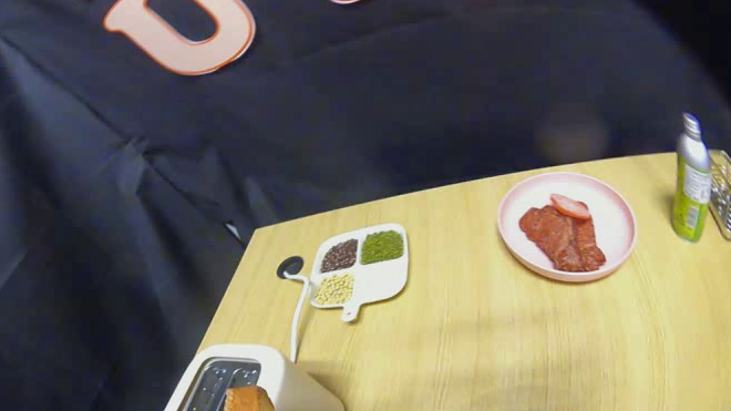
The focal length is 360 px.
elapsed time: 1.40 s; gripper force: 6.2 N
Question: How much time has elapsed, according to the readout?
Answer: 1.40 s

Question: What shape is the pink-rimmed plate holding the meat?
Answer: It is round.

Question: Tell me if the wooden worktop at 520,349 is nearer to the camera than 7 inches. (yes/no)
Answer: no

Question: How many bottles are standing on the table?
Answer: There is one bottle.

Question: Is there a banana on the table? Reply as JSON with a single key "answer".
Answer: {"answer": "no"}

